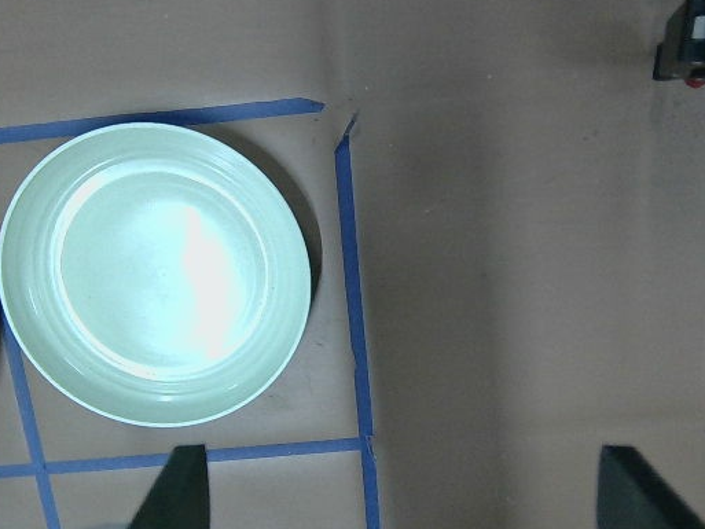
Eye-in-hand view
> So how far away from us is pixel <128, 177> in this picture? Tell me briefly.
I'd estimate 40.2 cm.
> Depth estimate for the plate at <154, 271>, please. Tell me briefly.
Depth: 42.0 cm.
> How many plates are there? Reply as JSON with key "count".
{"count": 1}
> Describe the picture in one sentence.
A pale green round dish sits on a brown surface marked with strips of blue tape, with dark gripper fingers at the bottom edge and part of a dark object in the top right corner.
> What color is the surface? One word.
Brown
